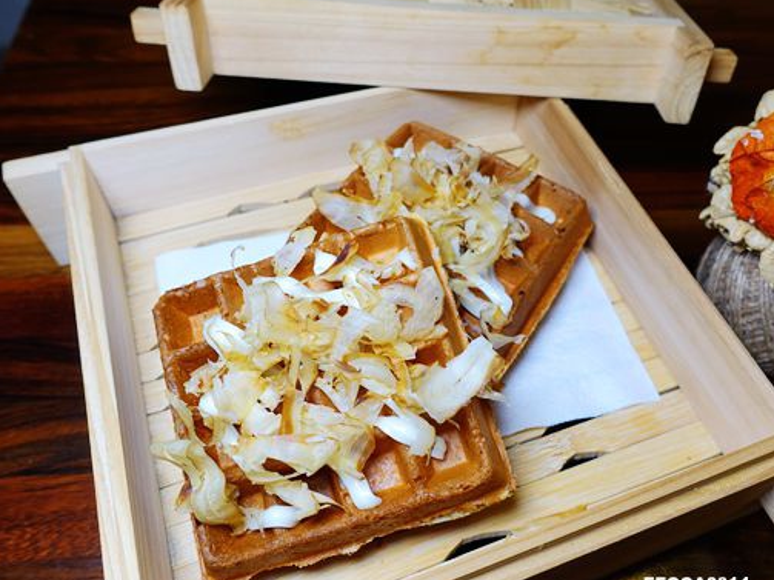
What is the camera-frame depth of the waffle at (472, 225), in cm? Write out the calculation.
Edges: (353, 143), (558, 297)
Actual size across the view ≈ 12.2 cm
Size in pixels = √((558 - 353)² + (297 - 143)²) = 256 px
Focal length ≈ 670 px
Distance = focal length × actual size / size in pixels = 670 × 12.2 / 256 = 31.9 cm
